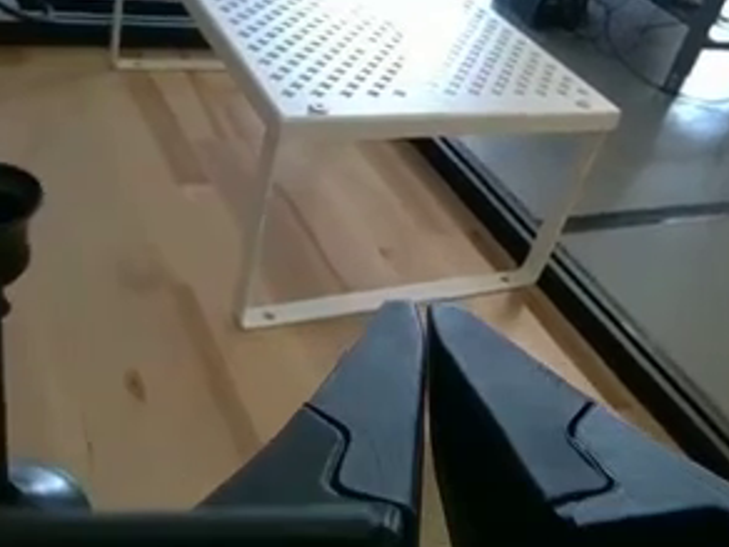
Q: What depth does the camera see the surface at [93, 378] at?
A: About 40.1 centimeters from the camera.
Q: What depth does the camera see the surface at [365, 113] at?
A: About 38.9 centimeters from the camera.
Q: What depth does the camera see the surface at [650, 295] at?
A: About 212.3 centimeters from the camera.
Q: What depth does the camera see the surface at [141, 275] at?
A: About 46.6 centimeters from the camera.
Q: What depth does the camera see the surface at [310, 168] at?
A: About 60.0 centimeters from the camera.
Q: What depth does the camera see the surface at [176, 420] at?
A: About 39.5 centimeters from the camera.
